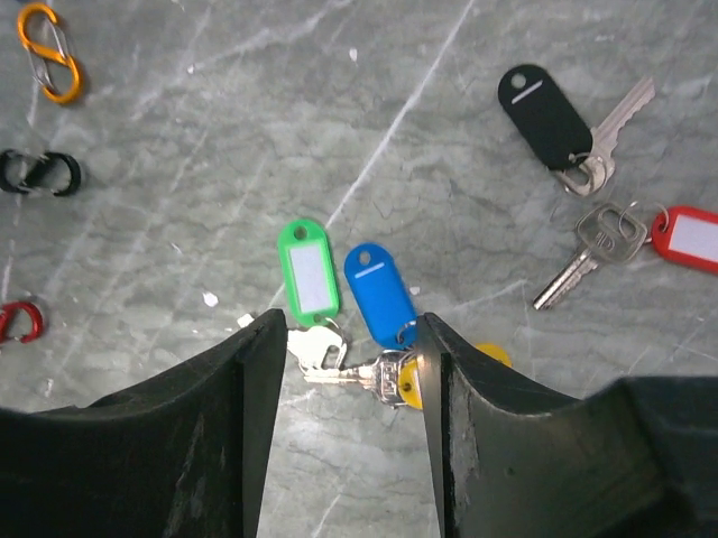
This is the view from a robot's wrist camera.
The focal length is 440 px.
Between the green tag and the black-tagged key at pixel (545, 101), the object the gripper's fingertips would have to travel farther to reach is the black-tagged key.
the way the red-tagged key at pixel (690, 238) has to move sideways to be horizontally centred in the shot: left.
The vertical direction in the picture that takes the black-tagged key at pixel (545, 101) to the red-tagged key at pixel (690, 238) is down.
